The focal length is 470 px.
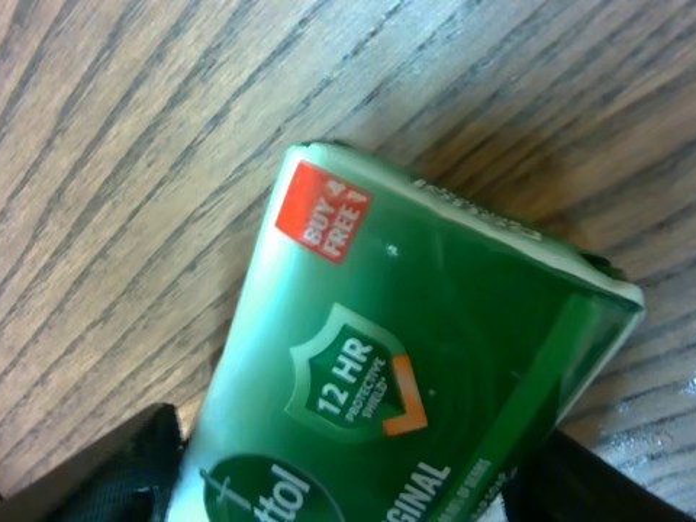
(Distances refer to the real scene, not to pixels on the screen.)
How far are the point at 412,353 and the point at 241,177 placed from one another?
0.051 meters

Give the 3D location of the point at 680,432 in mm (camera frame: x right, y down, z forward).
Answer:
(64, 33, 92)

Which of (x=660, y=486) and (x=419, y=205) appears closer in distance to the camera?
(x=419, y=205)

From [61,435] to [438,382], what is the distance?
0.382 feet

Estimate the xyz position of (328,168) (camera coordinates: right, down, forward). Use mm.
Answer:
(-3, -14, 74)

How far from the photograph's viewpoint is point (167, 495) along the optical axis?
0.088 metres

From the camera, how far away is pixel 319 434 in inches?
3.18

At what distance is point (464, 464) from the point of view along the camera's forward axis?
77 millimetres

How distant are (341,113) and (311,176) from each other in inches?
0.87

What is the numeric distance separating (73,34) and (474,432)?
0.112m

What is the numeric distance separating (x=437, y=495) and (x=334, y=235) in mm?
47

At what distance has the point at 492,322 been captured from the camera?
0.072 m

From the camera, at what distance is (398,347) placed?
75 millimetres

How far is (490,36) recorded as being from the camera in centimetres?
8.1

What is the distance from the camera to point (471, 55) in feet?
0.270

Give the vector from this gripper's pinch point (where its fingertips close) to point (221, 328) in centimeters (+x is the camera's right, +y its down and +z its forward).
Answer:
(-2.6, -1.9, 1.4)

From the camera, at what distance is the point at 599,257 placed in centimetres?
8.4

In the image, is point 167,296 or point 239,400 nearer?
point 239,400

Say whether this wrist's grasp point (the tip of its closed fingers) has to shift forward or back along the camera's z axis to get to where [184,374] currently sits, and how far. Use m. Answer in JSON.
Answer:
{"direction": "forward", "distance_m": 0.021}

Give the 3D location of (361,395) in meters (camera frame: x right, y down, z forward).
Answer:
(0.002, 0.022, 0.078)

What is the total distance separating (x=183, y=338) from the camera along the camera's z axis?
113mm

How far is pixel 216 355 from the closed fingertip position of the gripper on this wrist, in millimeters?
34

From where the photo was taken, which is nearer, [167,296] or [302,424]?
[302,424]

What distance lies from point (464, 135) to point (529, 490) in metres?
0.062

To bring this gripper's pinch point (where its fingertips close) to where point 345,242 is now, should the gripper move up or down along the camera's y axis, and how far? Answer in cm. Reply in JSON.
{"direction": "up", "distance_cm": 3.7}
